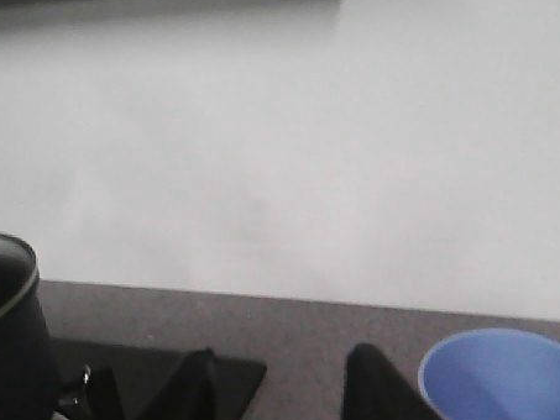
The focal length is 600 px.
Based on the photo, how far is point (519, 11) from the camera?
0.44 metres

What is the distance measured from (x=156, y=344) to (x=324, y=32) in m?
0.30

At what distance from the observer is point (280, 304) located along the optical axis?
574mm

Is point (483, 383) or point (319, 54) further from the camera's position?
point (319, 54)

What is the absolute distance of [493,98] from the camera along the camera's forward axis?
470mm

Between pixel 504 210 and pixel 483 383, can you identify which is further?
pixel 504 210

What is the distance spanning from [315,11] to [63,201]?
33.1 cm

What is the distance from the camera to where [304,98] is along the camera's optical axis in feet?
1.69

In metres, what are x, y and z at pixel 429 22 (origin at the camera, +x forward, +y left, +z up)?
(0.463, -0.113, 0.142)

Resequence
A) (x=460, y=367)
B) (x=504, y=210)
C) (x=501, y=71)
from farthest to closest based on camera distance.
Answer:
(x=504, y=210) > (x=501, y=71) > (x=460, y=367)

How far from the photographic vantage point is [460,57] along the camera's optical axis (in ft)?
1.53

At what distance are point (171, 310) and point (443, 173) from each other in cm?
28.7

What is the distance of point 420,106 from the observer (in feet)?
1.60

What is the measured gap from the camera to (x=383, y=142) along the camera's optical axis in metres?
0.51

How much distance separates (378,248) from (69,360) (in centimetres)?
29.1

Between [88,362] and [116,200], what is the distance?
168 mm

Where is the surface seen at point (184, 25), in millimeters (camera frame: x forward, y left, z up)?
(521, 81, 157)

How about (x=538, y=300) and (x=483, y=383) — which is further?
(x=538, y=300)

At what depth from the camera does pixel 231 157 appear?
21.89 inches

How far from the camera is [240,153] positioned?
0.55 metres

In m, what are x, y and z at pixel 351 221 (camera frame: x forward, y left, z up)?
(0.546, -0.065, -0.011)

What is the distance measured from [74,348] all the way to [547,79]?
453 millimetres

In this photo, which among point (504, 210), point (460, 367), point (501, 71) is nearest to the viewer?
point (460, 367)
